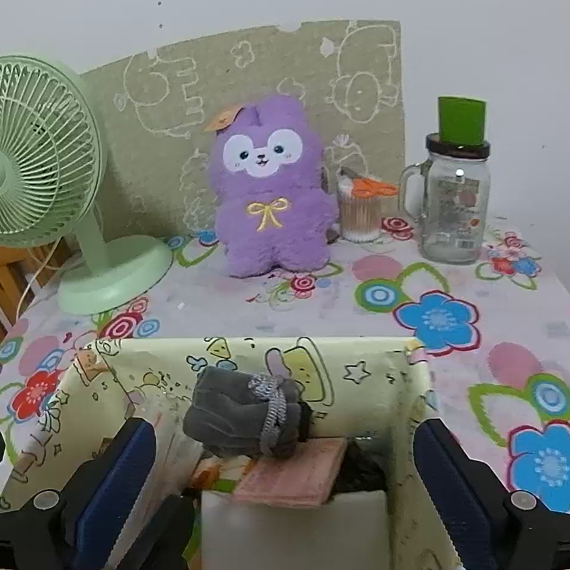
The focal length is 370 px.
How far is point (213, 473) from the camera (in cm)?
19.0
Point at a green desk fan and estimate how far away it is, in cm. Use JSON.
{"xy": [15, 164], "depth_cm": 25.0}
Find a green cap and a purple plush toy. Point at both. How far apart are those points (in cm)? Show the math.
Green cap: at (462, 122), depth ≈ 29.7 cm
Purple plush toy: at (269, 194), depth ≈ 37.9 cm
Offset in the image plane ≈ 20.2 cm
Depth offset = 37.9 − 29.7 = 8.2 cm
Straight-line distance = √(offset in the image plane² + depth offset²) = √(20.2² + 8.2²) = 21.8 cm
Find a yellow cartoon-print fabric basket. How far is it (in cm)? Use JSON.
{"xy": [414, 393], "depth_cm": 15.8}
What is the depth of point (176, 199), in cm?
51.2
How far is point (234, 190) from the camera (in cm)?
39.0
